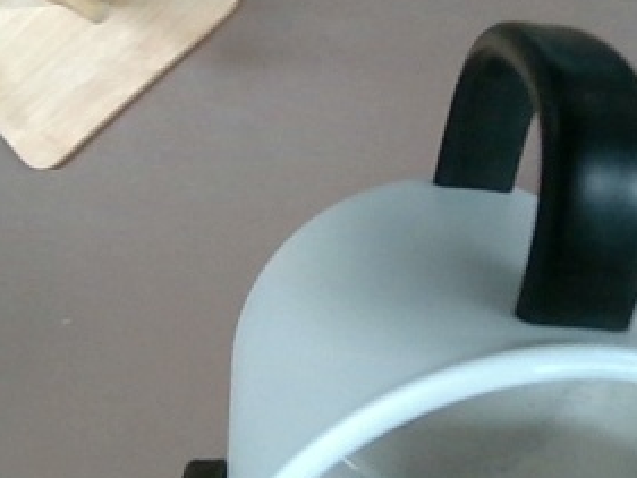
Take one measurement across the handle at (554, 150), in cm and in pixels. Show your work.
Real size ≈ 4.0 cm
Endpoints: (521, 318), (578, 33)
Size in the image = √((578 − 521)² + (318 − 33)²) = 291 px
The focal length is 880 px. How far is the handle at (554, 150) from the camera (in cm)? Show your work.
Depth = focal length × real size ÷ size in the image = 880 × 4.0 ÷ 291 = 12.1 cm
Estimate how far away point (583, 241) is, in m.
0.11
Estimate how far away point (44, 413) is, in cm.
53.1
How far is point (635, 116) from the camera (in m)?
0.11
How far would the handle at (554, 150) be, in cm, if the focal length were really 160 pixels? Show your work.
Depth = focal length × real size ÷ size in the image = 160 × 4.0 ÷ 291 = 2.2 cm
